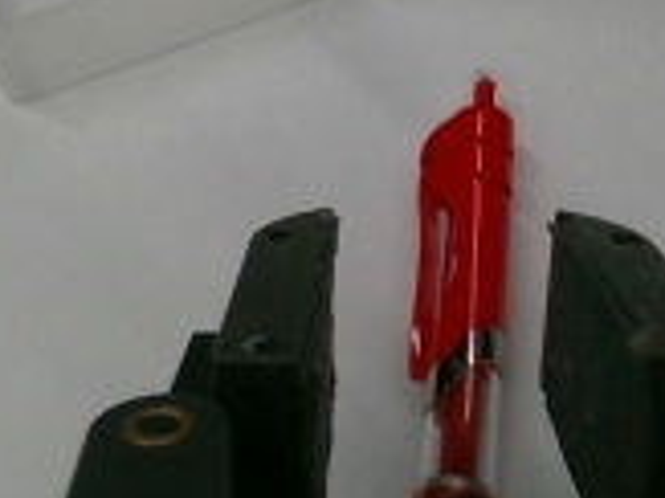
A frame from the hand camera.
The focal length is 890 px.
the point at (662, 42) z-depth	17cm
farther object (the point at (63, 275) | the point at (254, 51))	the point at (254, 51)
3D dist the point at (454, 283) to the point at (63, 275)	7cm
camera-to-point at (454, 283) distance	13cm
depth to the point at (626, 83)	17cm
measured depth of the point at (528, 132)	16cm
